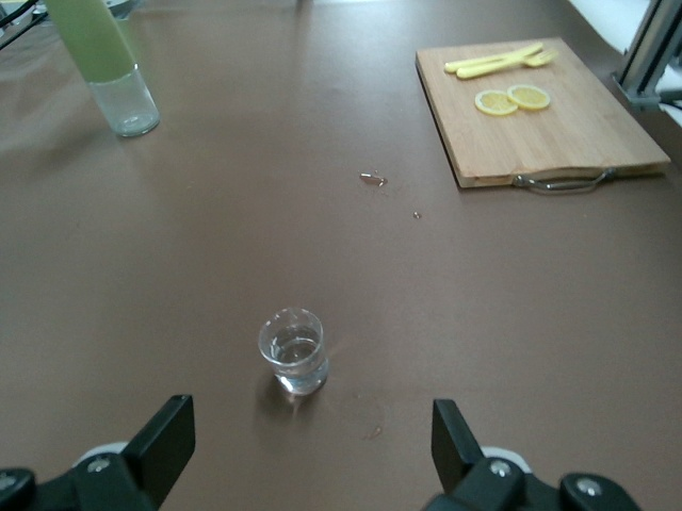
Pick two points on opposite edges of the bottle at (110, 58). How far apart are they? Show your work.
Real size ≈ 6.8 cm
Endpoints: (82, 74), (128, 48)
Size in the image = √((128 - 82)² + (74 - 48)²) = 53 px
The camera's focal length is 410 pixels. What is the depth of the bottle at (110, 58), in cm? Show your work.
Distance = focal length × real size / size in the image = 410 × 6.8 / 53 = 52.6 cm
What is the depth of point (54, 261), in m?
0.45
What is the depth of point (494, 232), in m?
0.43
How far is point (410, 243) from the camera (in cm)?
43.4
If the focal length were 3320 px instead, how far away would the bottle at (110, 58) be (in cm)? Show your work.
Distance = focal length × real size / size in the image = 3320 × 6.8 / 53 = 426.0 cm
